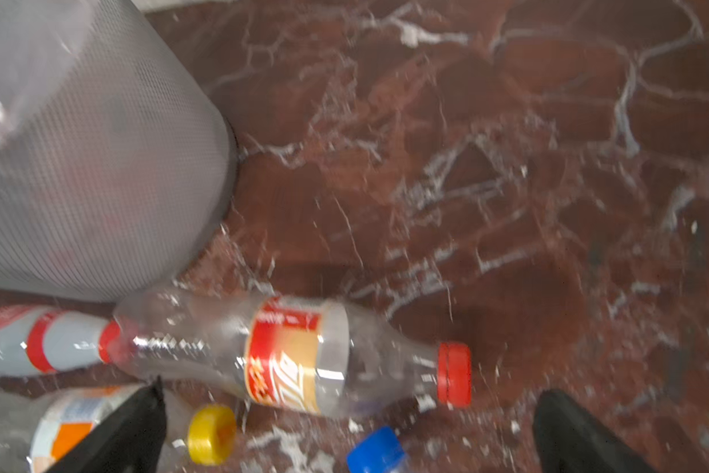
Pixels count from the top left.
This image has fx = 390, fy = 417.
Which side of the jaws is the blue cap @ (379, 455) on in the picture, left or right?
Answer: right
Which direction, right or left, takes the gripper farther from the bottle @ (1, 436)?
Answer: right
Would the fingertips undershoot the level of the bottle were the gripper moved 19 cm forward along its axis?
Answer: no
